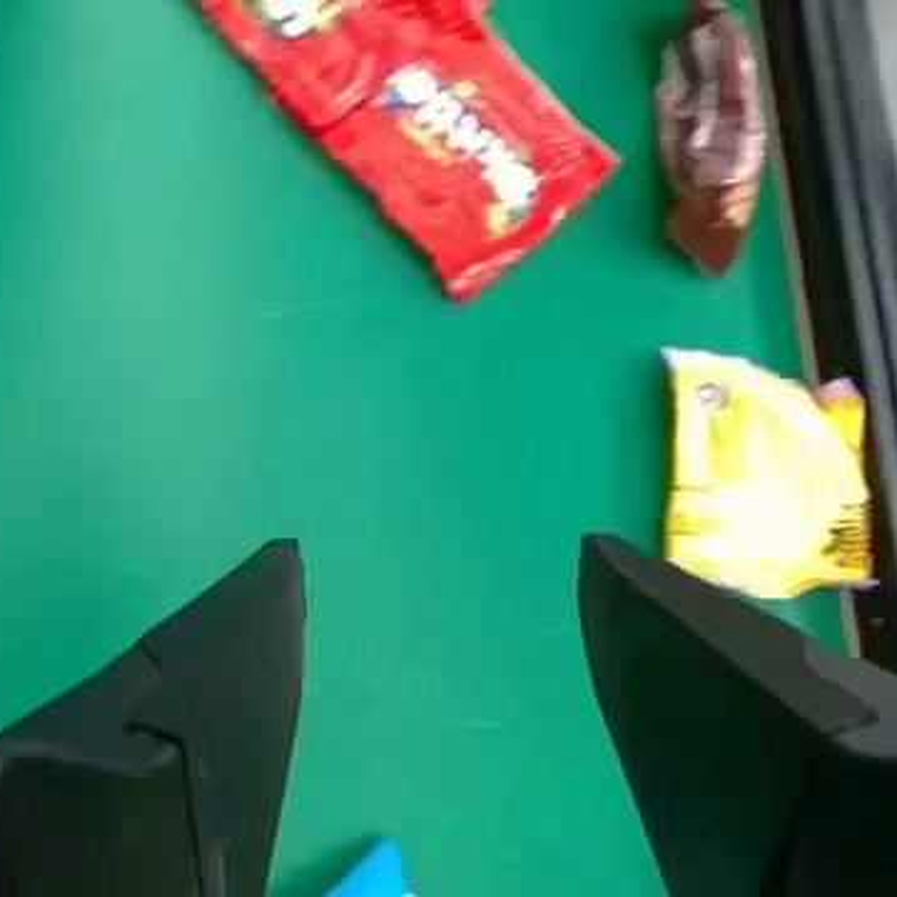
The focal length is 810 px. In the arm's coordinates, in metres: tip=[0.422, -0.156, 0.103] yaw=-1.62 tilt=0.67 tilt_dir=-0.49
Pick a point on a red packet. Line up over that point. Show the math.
Red packet: at (412, 113)
Spot straight below the gripper: (270, 608)
Error right in the image ≈ 0.035 m
Error up in the image ≈ 0.140 m
Image right, in the arm's axes = (cos(yaw), sin(yaw)) = (cos(-1.62), sin(-1.62)) = (-0.049, -0.999)
Image up, in the arm's axes = (-sin(yaw), cos(yaw)) = (0.999, -0.049)
Move = error right × image right + error up × image up = 0.035 × (-0.049, -0.999) + 0.140 × (0.999, -0.049) = (0.138, -0.042) m
Goal = tip + move = (0.422, -0.156) + (0.138, -0.042) = (0.560, -0.198) m
Distance to move = √(0.138² + (-0.042)²) = 0.144 m
Lined up already (within 0.02 m)? 0.144 ≥ 0.02, so no
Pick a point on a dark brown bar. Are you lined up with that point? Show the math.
Dark brown bar: at (708, 133)
Spot straight below the gripper: (270, 608)
Error right in the image ≈ 0.128 m
Error up in the image ≈ 0.144 m
Image right, in the arm's axes = (cos(yaw), sin(yaw)) = (cos(-1.62), sin(-1.62)) = (-0.049, -0.999)
Image up, in the arm's axes = (-sin(yaw), cos(yaw)) = (0.999, -0.049)
Move = error right × image right + error up × image up = 0.128 × (-0.049, -0.999) + 0.144 × (0.999, -0.049) = (0.138, -0.135) m
Goal = tip + move = (0.422, -0.156) + (0.138, -0.135) = (0.560, -0.291) m
Distance to move = √(0.138² + (-0.135)²) = 0.193 m
Lined up (within 0.02 m)? 0.193 ≥ 0.02, so no
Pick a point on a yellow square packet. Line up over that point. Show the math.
Yellow square packet: at (771, 474)
Spot straight below the gripper: (270, 608)
Error right in the image ≈ 0.150 m
Error up in the image ≈ 0.041 m
Image right, in the arm's axes = (cos(yaw), sin(yaw)) = (cos(-1.62), sin(-1.62)) = (-0.049, -0.999)
Image up, in the arm's axes = (-sin(yaw), cos(yaw)) = (0.999, -0.049)
Move = error right × image right + error up × image up = 0.150 × (-0.049, -0.999) + 0.041 × (0.999, -0.049) = (0.034, -0.152) m
Goal = tip + move = (0.422, -0.156) + (0.034, -0.152) = (0.456, -0.308) m
Distance to move = √(0.034² + (-0.152)²) = 0.156 m
Lined up already (within 0.02 m)? 0.156 ≥ 0.02, so no
